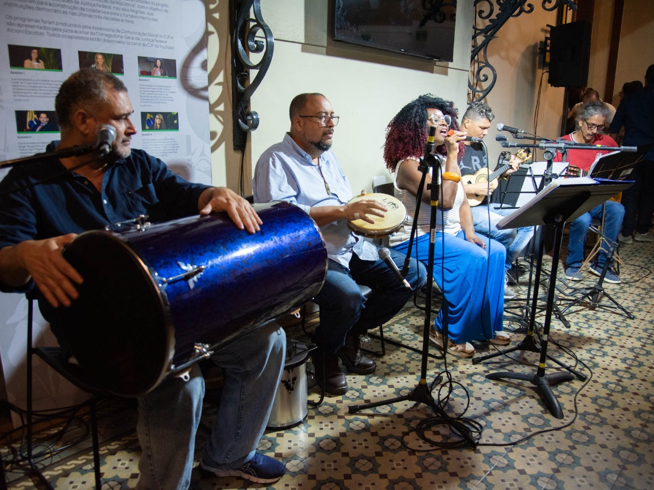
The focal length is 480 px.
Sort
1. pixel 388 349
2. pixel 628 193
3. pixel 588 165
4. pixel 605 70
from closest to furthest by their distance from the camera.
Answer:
pixel 388 349
pixel 588 165
pixel 628 193
pixel 605 70

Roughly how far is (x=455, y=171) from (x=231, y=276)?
1.77 metres

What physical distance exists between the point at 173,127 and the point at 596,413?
7.90 feet

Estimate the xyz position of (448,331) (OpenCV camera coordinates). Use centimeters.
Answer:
(71, 51, 287)

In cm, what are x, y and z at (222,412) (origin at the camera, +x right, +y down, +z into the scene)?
(-38, 60, 174)

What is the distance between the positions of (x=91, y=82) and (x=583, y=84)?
5508mm

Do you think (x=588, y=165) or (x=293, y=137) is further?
(x=588, y=165)

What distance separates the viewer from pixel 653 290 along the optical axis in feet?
13.2

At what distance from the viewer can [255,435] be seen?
1.76 m

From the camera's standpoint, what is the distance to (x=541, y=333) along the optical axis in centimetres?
312

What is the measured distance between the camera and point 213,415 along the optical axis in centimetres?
220

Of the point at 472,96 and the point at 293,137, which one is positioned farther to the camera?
the point at 472,96

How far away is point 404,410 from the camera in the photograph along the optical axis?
2281mm

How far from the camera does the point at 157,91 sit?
2.23m

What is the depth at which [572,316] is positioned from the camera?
11.5ft

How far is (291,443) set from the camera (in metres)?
2.03

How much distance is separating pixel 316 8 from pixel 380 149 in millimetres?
1091

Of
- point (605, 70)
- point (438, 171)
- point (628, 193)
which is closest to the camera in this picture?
point (438, 171)

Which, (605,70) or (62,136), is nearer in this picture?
(62,136)

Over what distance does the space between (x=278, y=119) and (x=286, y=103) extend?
0.39ft

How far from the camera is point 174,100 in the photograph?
2.30m

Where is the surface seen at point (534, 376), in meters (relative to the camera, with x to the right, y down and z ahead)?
(1.05, 0.66, 2.47)

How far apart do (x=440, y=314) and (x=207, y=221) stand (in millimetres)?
1907
